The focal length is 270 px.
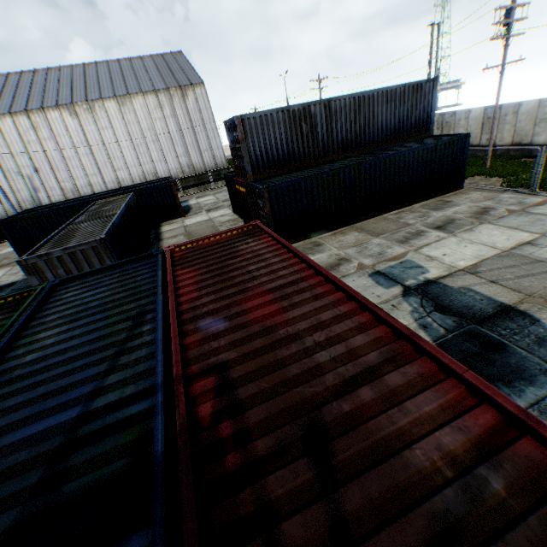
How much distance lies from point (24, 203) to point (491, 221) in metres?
40.8

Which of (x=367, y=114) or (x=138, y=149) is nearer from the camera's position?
(x=367, y=114)

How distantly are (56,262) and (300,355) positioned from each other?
966cm

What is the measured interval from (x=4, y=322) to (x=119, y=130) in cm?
3343

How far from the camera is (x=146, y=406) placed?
9.30 ft

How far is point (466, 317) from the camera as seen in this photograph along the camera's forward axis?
23.2 feet

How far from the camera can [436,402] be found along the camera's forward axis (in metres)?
2.31

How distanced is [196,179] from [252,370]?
3533 cm

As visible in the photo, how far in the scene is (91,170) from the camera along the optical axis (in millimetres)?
30906

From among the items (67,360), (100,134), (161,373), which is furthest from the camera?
(100,134)

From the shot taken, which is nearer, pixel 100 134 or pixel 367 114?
pixel 367 114

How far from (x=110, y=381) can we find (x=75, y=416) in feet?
1.49

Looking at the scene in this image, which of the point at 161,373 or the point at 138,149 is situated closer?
the point at 161,373

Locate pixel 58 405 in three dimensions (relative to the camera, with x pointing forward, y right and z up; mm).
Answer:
(3086, -2425, -1490)

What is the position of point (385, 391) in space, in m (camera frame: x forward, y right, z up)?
(2.49, 1.02, -1.07)

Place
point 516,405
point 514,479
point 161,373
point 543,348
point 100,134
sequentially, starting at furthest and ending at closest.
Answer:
1. point 100,134
2. point 543,348
3. point 161,373
4. point 516,405
5. point 514,479

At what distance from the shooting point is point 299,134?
46.5ft

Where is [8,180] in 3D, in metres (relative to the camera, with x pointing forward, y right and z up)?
(28.84, -27.90, 9.78)

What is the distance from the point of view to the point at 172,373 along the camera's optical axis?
354 cm

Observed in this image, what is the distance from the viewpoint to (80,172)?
30.6m

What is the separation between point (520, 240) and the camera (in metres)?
9.91

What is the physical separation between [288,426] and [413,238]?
1136 cm

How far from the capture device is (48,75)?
3412 centimetres
